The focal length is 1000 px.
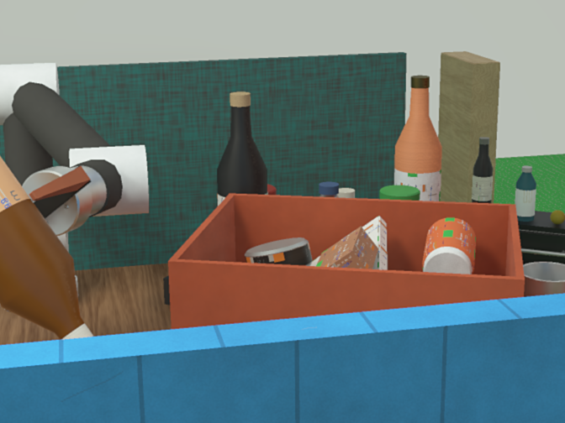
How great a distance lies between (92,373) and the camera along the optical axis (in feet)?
1.122

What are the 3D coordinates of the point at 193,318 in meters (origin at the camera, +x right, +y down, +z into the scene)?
(-0.104, 0.125, 1.169)

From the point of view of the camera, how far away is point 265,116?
1854 millimetres

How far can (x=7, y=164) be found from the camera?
1.456m

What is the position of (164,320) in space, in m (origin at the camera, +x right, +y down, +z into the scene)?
(-0.169, 0.155, 1.427)

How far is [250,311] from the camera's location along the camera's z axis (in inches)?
45.38

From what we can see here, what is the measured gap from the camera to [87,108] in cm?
178.2

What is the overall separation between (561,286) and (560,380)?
89.7 cm

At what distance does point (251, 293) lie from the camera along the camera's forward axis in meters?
1.146

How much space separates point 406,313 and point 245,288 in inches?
30.52

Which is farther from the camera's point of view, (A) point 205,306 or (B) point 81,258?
(B) point 81,258

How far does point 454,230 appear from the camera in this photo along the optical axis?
50.91 inches

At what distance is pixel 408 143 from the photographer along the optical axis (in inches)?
63.50

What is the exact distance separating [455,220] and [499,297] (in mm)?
244

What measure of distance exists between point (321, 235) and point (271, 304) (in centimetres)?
29.2

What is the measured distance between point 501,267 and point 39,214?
0.657m

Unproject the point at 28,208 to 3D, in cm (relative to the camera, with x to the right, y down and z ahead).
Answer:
(-26.2, -0.3, 102.9)

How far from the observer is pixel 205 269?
1149 mm

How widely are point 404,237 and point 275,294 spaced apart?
318 mm
